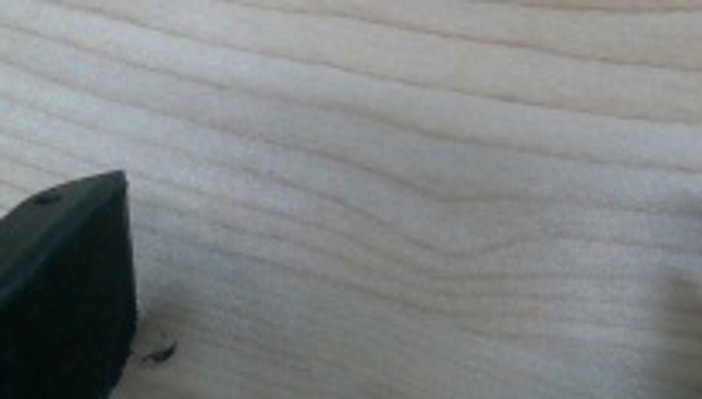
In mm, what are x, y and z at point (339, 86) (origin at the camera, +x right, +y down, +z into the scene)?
(-2, -18, 121)

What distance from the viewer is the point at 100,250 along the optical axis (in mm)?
82

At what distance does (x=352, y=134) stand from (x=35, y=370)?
62mm

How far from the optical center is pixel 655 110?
11.8cm

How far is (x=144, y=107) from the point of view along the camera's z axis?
120 mm

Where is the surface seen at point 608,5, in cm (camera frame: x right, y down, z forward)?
(4.5, -3.4, 12.7)

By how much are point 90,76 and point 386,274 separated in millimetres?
60

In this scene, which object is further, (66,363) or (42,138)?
(42,138)

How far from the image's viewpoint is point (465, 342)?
10.2 centimetres

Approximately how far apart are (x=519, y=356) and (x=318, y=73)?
5.5 centimetres

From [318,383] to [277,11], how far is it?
0.210 feet

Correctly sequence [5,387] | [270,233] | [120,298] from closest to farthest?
[5,387] < [120,298] < [270,233]

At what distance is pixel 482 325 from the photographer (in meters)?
0.10

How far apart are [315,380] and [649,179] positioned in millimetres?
59

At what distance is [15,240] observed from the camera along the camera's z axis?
7.2 cm

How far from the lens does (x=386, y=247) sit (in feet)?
0.36

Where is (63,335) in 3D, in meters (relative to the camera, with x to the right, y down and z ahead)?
(-0.028, 0.013, 0.074)

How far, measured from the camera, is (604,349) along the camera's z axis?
0.10 metres

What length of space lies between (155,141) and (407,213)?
0.04 meters

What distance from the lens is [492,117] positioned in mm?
118

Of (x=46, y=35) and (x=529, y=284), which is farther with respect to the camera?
(x=46, y=35)

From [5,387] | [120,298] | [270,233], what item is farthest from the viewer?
[270,233]

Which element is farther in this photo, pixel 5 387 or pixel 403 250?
pixel 403 250
